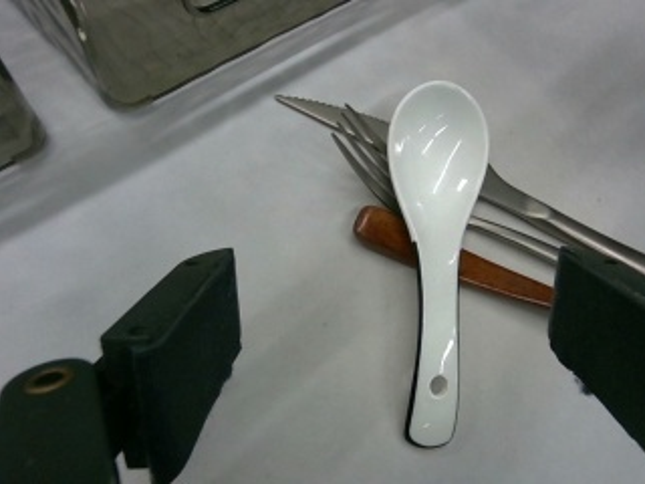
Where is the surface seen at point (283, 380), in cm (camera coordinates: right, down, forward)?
(-1.3, 4.6, 14.6)

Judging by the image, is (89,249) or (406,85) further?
(406,85)

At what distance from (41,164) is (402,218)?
0.429ft

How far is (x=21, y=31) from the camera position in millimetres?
182

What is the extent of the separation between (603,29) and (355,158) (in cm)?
19.5

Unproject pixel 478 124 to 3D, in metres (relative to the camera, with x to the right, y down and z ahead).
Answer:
(0.064, -0.048, 0.172)

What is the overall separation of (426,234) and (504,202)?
0.050m

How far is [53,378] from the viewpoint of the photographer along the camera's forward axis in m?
0.067

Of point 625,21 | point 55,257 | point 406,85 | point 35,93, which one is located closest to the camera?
point 55,257

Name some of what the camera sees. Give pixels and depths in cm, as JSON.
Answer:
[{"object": "white spoon", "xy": [436, 230], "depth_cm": 16.0}]

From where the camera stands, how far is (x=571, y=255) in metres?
0.088

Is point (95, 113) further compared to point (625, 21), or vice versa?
point (625, 21)

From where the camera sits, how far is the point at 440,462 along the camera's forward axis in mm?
142

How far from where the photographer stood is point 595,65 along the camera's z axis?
0.773 ft

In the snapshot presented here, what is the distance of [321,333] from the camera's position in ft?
0.503

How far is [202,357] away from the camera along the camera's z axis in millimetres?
81

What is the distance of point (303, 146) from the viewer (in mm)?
182

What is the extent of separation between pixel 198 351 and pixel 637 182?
22.6 centimetres
